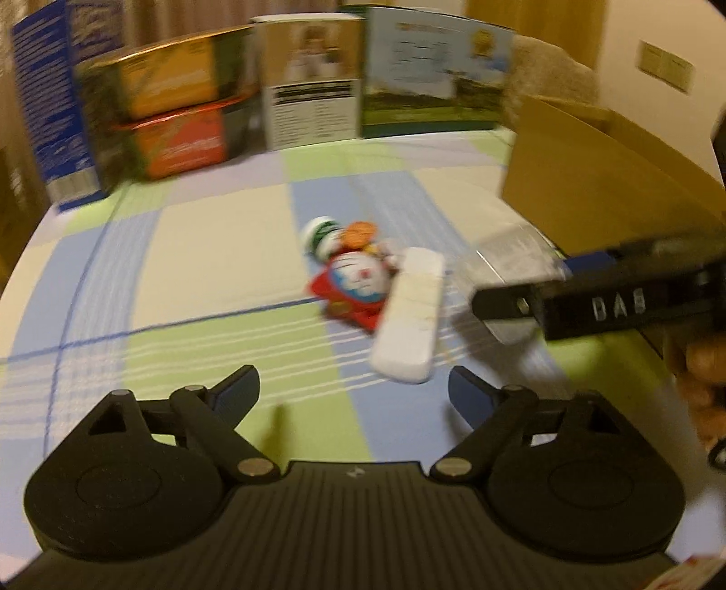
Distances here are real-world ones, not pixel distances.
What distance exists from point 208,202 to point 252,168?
7.9cm

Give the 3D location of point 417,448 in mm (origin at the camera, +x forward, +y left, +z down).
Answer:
(163, -33, 85)

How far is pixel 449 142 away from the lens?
45.7 cm

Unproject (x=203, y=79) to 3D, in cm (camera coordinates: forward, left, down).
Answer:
(29.1, 16.6, -22.6)

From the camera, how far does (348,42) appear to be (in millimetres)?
342

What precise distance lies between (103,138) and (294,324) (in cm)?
35.1

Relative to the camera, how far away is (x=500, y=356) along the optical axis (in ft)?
0.679

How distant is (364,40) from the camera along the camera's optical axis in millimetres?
346

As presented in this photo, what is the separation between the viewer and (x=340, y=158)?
0.394 metres

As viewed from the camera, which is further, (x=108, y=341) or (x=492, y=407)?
(x=108, y=341)

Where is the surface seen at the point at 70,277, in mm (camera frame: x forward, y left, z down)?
(238, 271, -9)

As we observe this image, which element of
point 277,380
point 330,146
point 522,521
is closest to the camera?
point 522,521

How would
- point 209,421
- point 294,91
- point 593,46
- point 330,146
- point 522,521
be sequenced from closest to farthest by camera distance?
point 522,521 < point 209,421 < point 294,91 < point 330,146 < point 593,46

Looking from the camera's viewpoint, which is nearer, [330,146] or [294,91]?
[294,91]

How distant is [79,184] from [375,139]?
404 mm

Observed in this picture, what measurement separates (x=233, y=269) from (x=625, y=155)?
32.5cm

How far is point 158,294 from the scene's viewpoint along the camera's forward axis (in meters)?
0.232

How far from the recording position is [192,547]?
0.036 meters

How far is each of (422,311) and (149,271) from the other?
0.727ft

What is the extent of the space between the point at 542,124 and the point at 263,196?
0.935 feet

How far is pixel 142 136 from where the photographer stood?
30.2 centimetres

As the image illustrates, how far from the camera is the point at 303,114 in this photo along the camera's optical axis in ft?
1.288

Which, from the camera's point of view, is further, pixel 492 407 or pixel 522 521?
pixel 492 407
